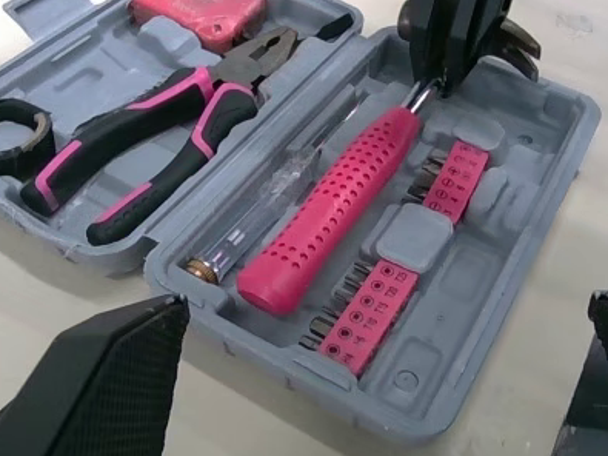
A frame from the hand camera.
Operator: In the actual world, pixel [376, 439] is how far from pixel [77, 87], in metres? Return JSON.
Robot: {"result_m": 0.217}
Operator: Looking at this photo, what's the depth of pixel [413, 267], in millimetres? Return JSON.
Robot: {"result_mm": 221}
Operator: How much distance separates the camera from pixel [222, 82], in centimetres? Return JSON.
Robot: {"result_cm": 29.1}
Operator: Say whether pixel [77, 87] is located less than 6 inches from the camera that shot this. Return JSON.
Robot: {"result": false}
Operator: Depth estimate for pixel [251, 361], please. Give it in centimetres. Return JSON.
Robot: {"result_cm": 19.9}
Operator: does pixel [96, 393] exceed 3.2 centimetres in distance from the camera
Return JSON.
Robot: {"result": true}
